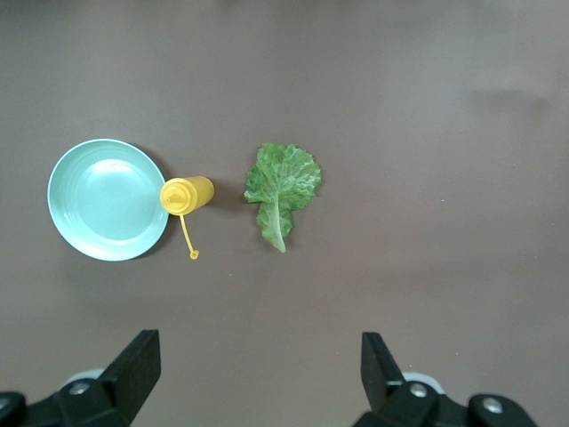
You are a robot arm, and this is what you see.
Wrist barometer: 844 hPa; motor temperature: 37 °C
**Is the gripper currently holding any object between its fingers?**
No, it is empty

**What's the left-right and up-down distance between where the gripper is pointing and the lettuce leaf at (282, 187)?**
0.7cm to the right and 5.9cm up

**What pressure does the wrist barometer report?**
844 hPa

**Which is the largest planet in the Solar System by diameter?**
Jupiter

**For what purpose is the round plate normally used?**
Serving or holding food

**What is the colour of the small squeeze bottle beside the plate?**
The squeeze bottle is yellow.

